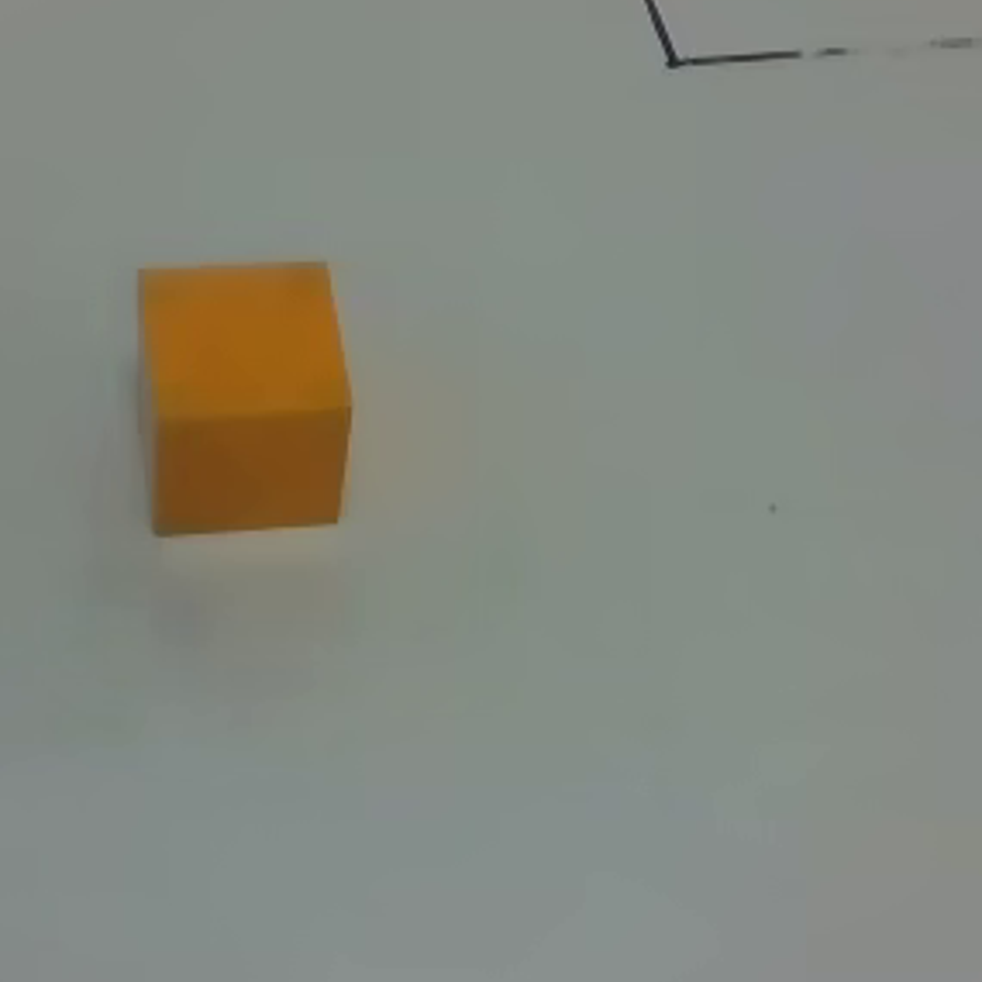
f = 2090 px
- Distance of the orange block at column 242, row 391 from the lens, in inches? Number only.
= 16.1
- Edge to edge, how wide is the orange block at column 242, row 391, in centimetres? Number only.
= 4.0
